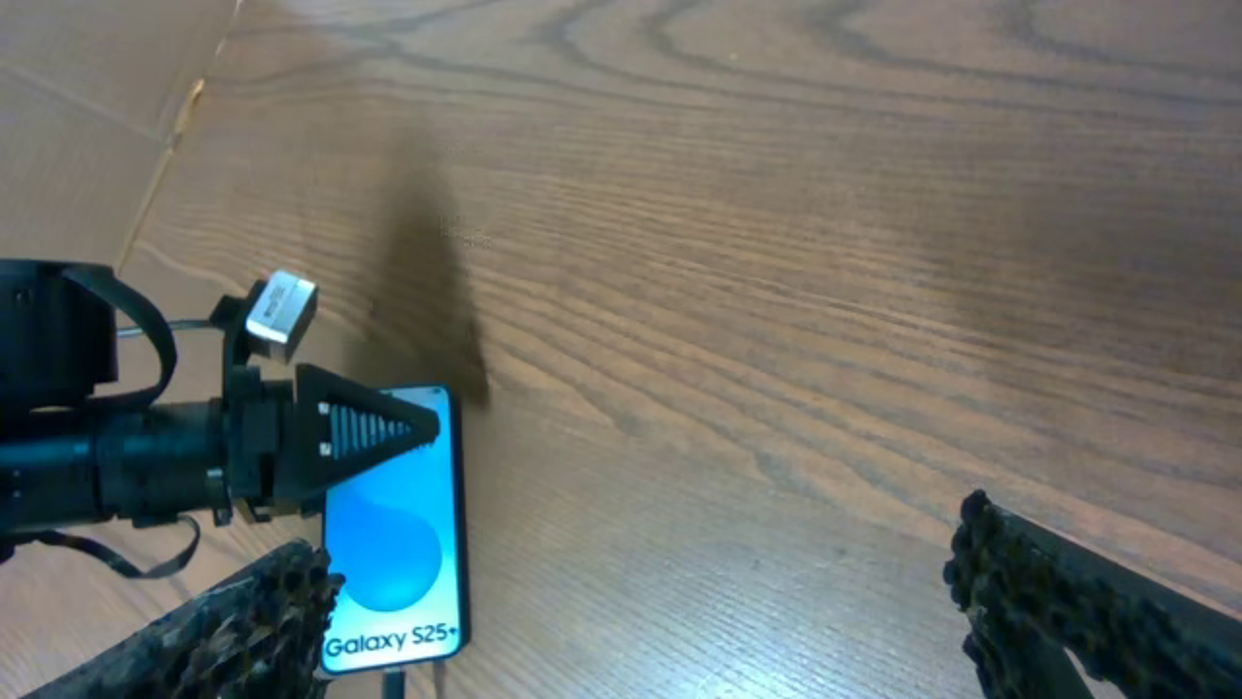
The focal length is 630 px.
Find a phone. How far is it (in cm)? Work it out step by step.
Location: (394, 515)
Opposite edges: (325, 530), (464, 530)
Span in the image = 464 − 325 = 139 px
Real span ≈ 7.6 cm
Depth = focal length × real span ÷ span in the image = 630 × 7.6 ÷ 139 = 34.4 cm
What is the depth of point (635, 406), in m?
0.337
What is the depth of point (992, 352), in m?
0.262
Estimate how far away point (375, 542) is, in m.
0.347
